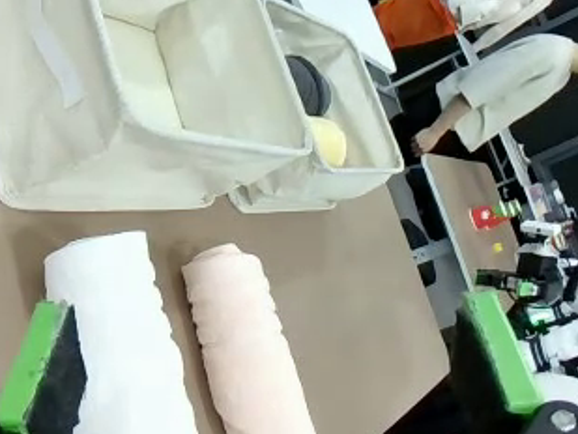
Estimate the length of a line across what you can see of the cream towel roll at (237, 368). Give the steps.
Real size ≈ 7.4 cm
Endpoints: (208, 378), (290, 352)
Size in pixels = sqrt((290 - 208)^2 + (378 - 352)^2) = 86 px
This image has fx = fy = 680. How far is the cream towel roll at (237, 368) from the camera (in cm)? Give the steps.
Depth = focal length * real size / size in pixels = 680 * 7.4 / 86 = 58.5 cm
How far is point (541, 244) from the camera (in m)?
1.17
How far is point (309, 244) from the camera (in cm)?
85.2
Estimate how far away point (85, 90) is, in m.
0.44
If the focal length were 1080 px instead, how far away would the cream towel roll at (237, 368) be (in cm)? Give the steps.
Depth = focal length * real size / size in pixels = 1080 * 7.4 / 86 = 92.9 cm
